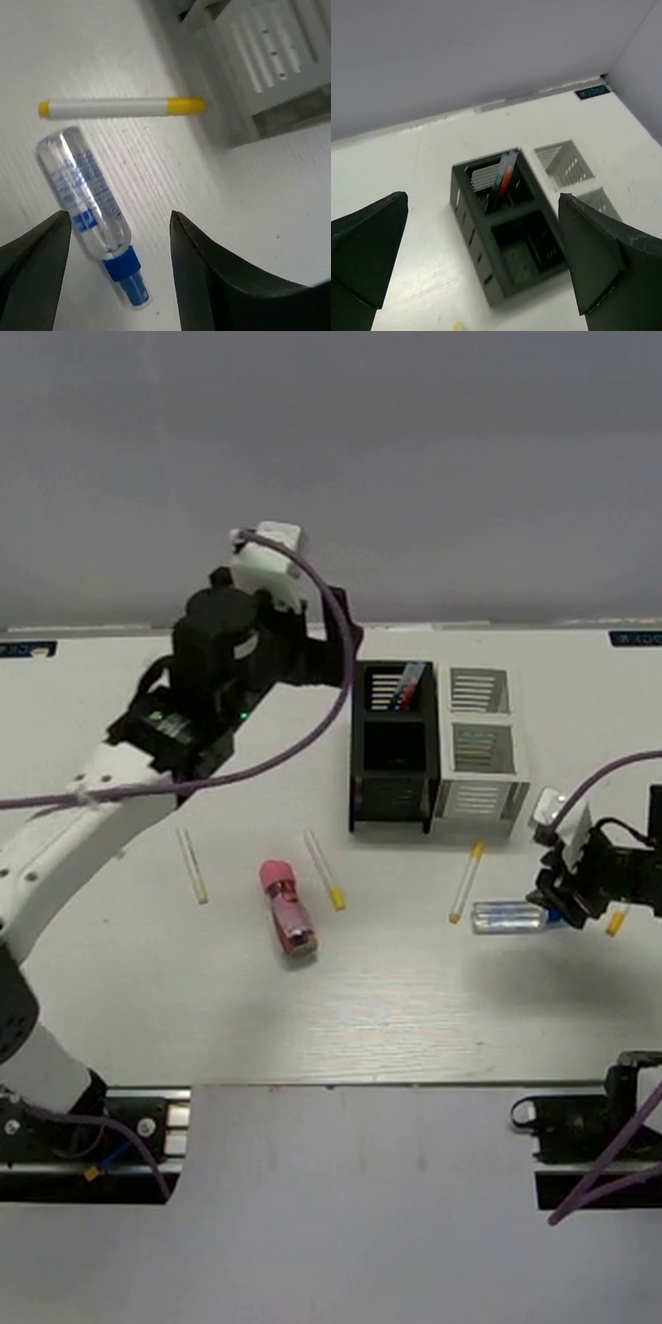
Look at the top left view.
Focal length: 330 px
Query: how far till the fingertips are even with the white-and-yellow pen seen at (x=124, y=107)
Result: 11.8 cm
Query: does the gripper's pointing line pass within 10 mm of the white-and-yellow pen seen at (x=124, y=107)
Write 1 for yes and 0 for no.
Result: 0
